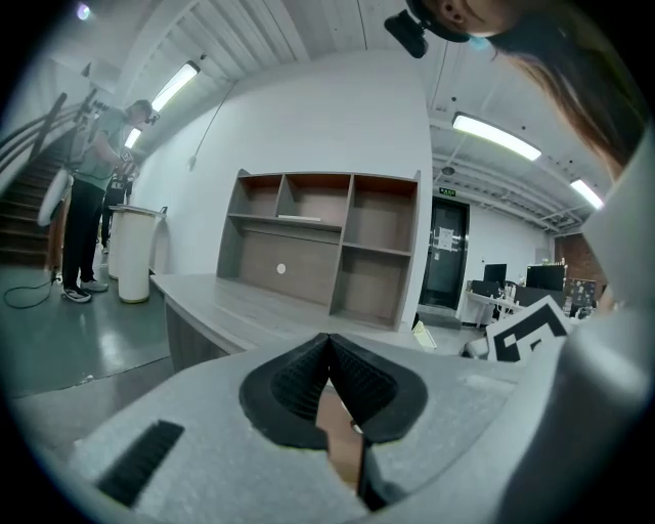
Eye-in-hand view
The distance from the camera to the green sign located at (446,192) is 222.9 centimeters.
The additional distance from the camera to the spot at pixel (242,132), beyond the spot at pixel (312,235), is 20.4 centimeters.
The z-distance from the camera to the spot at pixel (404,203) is 61.2 centimeters.
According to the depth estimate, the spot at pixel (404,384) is 4.4 centimeters from the camera.
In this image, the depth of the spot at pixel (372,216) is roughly 64.7 centimeters.
